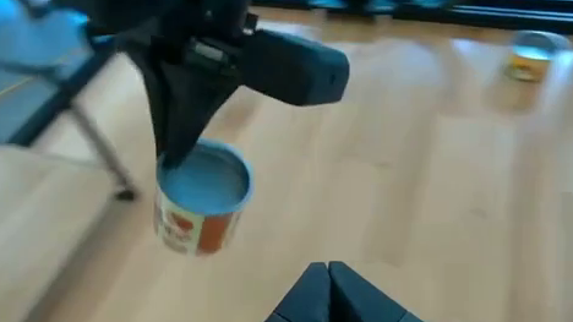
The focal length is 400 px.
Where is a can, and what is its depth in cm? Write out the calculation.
Pixel: (205, 187)
Endpoints: (198, 253), (208, 140)
Apparent size = sqrt((208 - 198)^2 + (253 - 140)^2) = 113 px
Physical size: about 8.0 cm
Distance = focal length * physical size / apparent size = 400 * 8.0 / 113 = 28.3 cm
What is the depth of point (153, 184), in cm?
49.4
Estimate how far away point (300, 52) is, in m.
0.185
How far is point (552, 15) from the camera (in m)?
0.589
